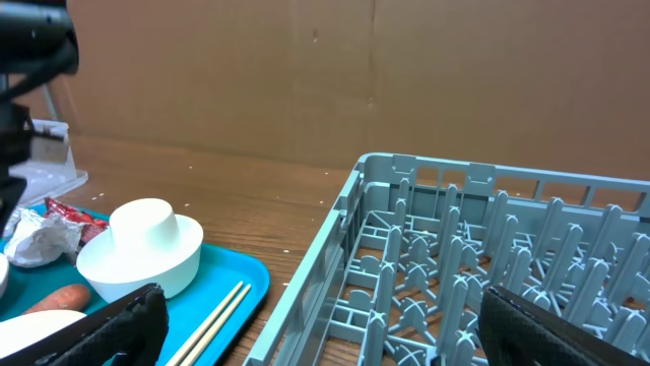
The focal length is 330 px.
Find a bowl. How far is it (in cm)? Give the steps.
Location: (142, 253)
Edge pixels: (110, 226), (184, 288)
Span in pixels = sqrt((184 - 110)^2 + (288 - 226)^2) = 97 px
True span: about 9.4 cm
Distance = focal length * true span / span in pixels = 330 * 9.4 / 97 = 32.0 cm
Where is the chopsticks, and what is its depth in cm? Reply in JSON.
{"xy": [219, 315], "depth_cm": 31.9}
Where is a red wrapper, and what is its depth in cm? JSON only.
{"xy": [70, 216], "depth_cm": 42.2}
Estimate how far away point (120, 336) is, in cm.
7.4
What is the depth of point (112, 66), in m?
0.73
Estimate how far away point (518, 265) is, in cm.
28.4
